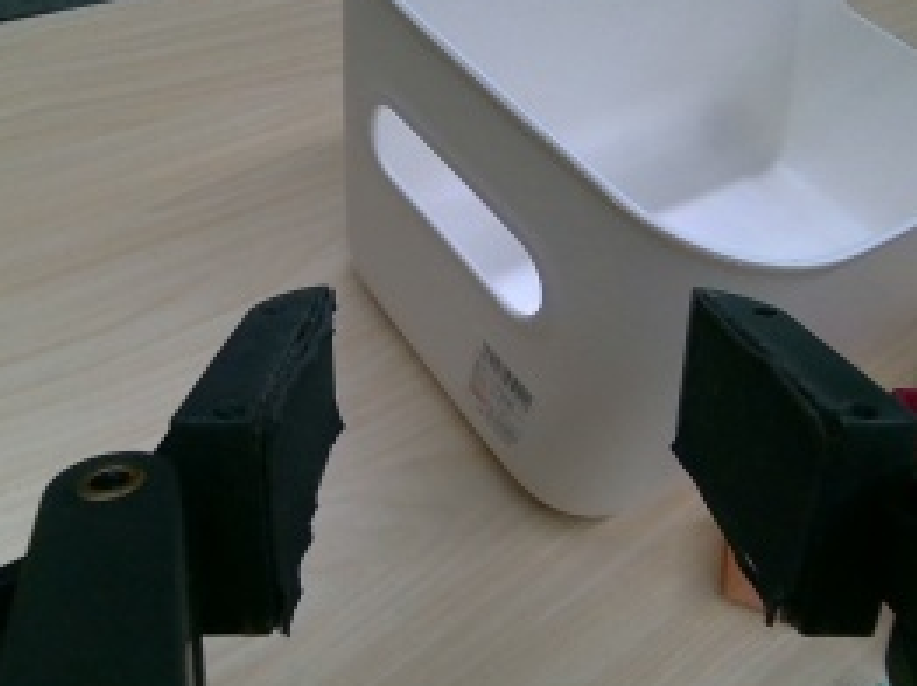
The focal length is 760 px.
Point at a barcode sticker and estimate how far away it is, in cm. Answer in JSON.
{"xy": [502, 393], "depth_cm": 24.0}
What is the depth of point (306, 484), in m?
0.087
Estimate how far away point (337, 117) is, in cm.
39.6
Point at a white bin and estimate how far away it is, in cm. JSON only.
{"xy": [645, 127], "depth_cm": 40.4}
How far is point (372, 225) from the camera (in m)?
0.278
